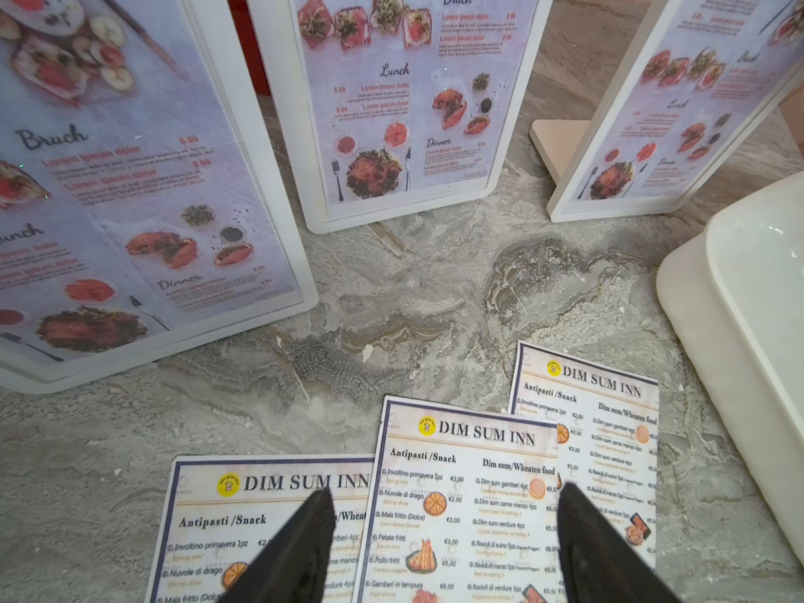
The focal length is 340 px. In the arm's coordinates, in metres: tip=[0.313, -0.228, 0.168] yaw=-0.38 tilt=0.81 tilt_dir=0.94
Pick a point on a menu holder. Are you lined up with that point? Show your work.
Menu holder: pixel (398, 82)
Where the gripper would land if lowered vertically: (391, 455)
Error right in the image ≈ -0.014 m (measured in the arm's xy plane; from this camera angle, the point appears right of the landing spot)
Error up in the image ≈ 0.198 m
Image right, in the arm's axes = (cos(yaw), sin(yaw)) = (cos(-0.38), sin(-0.38)) = (0.929, -0.371)
Image up, in the arm's axes = (-sin(yaw), cos(yaw)) = (0.371, 0.929)
Move = error right × image right + error up × image up = -0.014 × (0.929, -0.371) + 0.198 × (0.371, 0.929) = (0.060, 0.189) m
Goal = tip + move = (0.313, -0.228) + (0.060, 0.189) = (0.373, -0.039) m
Distance to move = √(0.060² + 0.189²) = 0.198 m
Lined up (within 0.02 m)? 0.198 ≥ 0.02, so no
